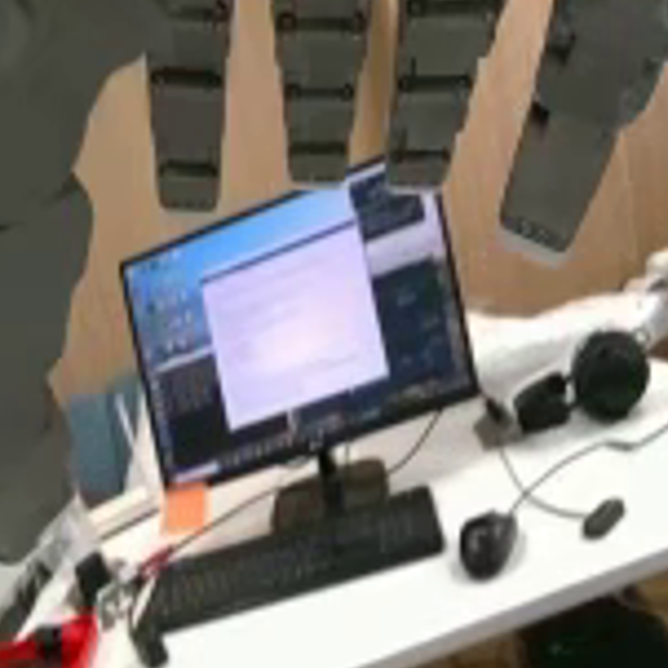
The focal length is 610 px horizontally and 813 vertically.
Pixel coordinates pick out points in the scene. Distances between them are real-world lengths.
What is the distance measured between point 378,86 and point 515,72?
0.549 m

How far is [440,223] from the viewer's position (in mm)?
989

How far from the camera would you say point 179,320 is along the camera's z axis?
3.317ft

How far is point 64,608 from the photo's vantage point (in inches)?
37.77

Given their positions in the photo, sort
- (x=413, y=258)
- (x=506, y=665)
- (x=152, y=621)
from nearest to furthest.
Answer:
(x=152, y=621), (x=413, y=258), (x=506, y=665)

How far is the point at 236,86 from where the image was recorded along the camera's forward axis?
258.5 cm

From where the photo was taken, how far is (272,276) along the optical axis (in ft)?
3.297

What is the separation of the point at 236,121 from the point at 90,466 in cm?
123.8

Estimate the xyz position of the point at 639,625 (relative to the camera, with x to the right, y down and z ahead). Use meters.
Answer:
(0.490, 0.356, 0.993)

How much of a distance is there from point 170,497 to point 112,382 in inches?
66.68

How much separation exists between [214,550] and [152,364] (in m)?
0.261

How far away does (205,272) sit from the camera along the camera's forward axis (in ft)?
3.316

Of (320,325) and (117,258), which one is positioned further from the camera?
(117,258)

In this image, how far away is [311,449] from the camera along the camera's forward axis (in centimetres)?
99.5

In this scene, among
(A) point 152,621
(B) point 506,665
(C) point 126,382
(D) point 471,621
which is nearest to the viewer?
(D) point 471,621

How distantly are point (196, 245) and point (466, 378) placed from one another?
47.1 cm

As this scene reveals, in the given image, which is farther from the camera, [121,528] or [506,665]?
[506,665]

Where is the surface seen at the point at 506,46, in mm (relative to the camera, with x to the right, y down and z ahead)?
(659, -833, 2462)

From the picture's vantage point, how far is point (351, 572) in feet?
2.608

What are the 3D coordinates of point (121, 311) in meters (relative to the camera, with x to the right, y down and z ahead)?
(-0.925, -0.073, 2.582)

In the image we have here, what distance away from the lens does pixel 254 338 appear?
1.004m

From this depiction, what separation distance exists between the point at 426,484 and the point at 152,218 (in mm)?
1925

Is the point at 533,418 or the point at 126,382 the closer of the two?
the point at 533,418
